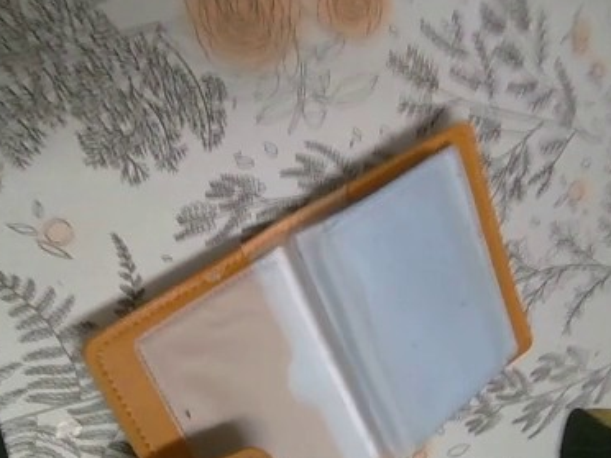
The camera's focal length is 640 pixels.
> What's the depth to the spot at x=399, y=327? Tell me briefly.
9.1 inches or so.
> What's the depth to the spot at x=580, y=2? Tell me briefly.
11.0 inches or so.
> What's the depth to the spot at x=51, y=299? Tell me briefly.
7.1 inches or so.
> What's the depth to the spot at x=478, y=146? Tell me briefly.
10.1 inches or so.
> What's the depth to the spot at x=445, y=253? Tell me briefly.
9.3 inches or so.
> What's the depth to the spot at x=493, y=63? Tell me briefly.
10.1 inches or so.
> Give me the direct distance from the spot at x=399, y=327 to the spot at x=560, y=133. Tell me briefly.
approx 4.7 inches
